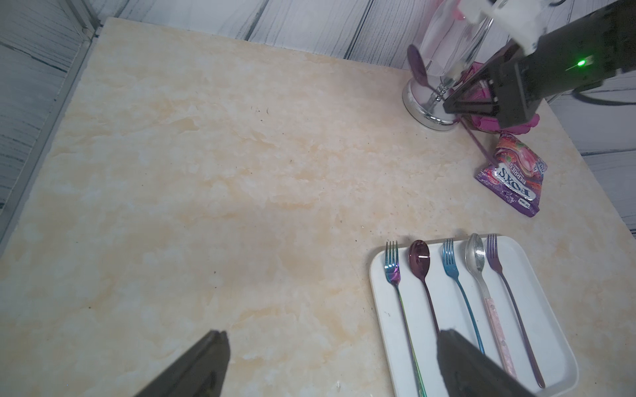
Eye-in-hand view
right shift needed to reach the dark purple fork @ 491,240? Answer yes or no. yes
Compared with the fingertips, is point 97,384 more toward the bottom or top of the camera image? Point 97,384 is nearer the bottom of the camera image than the fingertips.
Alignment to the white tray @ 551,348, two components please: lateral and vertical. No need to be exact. Adjust 34cm right and 24cm down.
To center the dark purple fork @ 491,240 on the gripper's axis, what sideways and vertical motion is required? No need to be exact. Shift 28cm right and 13cm down.
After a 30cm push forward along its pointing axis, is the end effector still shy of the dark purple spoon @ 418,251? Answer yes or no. no
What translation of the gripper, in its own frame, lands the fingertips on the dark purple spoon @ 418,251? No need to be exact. Move 14cm right, 12cm down and 20cm forward.
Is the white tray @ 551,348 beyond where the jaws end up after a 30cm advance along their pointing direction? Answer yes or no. no
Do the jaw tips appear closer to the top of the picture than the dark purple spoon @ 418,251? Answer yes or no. No.
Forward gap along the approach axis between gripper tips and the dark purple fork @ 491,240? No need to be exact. Around 25cm to go.
